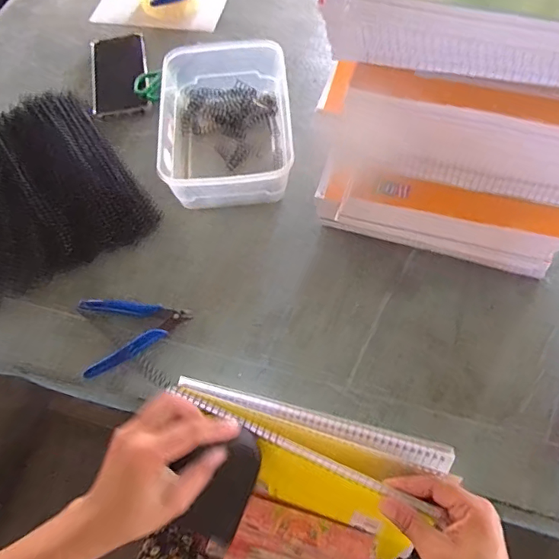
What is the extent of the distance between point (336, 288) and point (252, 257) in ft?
0.345

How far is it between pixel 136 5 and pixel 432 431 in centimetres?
78.6

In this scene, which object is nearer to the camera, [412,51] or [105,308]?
[412,51]

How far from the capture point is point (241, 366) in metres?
0.500

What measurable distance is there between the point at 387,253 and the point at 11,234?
0.453 m

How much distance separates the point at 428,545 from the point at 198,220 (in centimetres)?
41.6

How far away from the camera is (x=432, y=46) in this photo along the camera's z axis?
1.127ft

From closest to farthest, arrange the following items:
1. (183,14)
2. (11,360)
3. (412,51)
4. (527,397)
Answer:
(412,51) < (527,397) < (11,360) < (183,14)

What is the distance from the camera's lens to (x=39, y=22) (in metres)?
0.833

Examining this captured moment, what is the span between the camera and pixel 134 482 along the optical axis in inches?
13.54

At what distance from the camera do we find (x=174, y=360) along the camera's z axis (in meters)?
0.508

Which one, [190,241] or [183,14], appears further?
[183,14]

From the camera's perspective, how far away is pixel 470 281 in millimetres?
520

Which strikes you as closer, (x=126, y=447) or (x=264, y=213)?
(x=126, y=447)

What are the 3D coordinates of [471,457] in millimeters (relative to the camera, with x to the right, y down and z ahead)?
(178, 165, 442)

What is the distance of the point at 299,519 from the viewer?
0.475m

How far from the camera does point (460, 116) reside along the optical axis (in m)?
0.417

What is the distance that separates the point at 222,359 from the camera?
19.95 inches

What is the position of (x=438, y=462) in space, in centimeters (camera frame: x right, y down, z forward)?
(13.4, 15.5, 40.3)

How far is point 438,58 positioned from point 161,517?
0.398m

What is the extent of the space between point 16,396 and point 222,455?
1275 millimetres

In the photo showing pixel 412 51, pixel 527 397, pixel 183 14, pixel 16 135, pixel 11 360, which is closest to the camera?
pixel 412 51

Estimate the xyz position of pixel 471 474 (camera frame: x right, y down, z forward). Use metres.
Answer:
(0.175, 0.178, 0.435)
